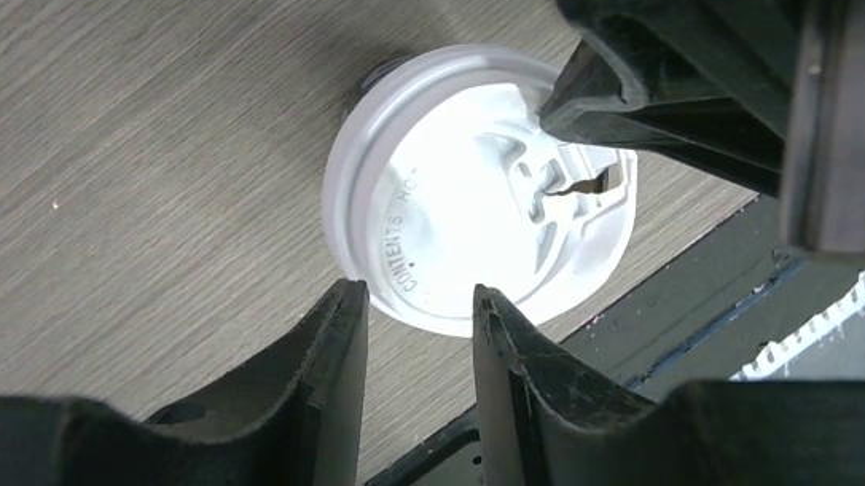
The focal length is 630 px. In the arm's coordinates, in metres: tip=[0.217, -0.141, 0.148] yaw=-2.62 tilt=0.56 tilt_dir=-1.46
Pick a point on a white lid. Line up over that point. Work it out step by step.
White lid: pixel (446, 174)
Going straight down, the gripper lands at: (400, 265)
Offset right in the picture ≈ 0.013 m
Offset up in the picture ≈ 0.023 m
Picture right, in the arm's axes = (cos(yaw), sin(yaw)) = (cos(-2.62), sin(-2.62)) = (-0.867, -0.498)
Picture up, in the arm's axes = (-sin(yaw), cos(yaw)) = (0.498, -0.867)
Move = offset right × picture right + offset up × picture up = 0.013 × (-0.867, -0.498) + 0.023 × (0.498, -0.867) = (0.000, -0.026) m
Goal = tip + move = (0.217, -0.141) + (0.000, -0.026) = (0.217, -0.167) m
Length of the move = √(0.000² + (-0.026)²) = 0.026 m
Lined up already (within 0.02 m)? 0.026 ≥ 0.02, so no
